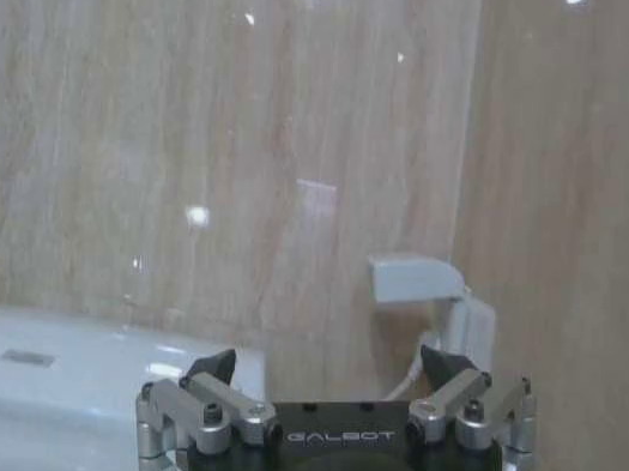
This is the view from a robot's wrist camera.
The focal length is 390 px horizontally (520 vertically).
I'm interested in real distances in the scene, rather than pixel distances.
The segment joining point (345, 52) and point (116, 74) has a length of 36.4 cm.
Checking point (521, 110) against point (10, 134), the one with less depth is point (521, 110).
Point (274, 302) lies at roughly 60.1 cm from the camera.
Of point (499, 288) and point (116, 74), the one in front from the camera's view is point (499, 288).
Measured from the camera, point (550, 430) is 38.1 cm away.
